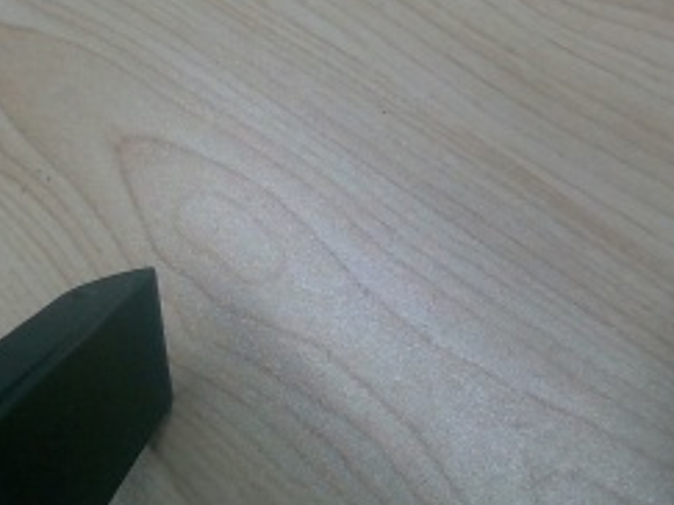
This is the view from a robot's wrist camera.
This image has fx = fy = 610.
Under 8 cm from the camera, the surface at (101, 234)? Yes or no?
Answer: no
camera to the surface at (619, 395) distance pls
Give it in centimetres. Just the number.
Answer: 10
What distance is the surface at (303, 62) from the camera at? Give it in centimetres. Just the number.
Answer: 14
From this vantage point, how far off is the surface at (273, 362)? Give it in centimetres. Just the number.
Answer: 11
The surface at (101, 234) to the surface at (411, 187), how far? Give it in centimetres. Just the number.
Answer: 6
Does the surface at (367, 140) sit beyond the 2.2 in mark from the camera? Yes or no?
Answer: yes
